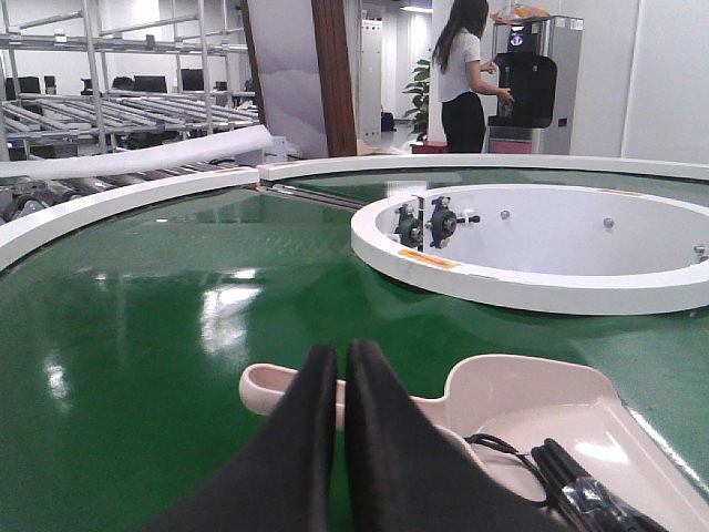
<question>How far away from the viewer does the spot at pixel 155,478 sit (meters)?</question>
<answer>0.37 meters</answer>
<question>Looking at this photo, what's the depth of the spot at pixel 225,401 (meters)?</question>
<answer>0.45 meters</answer>
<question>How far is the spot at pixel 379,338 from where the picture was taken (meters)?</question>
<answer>0.56 meters</answer>
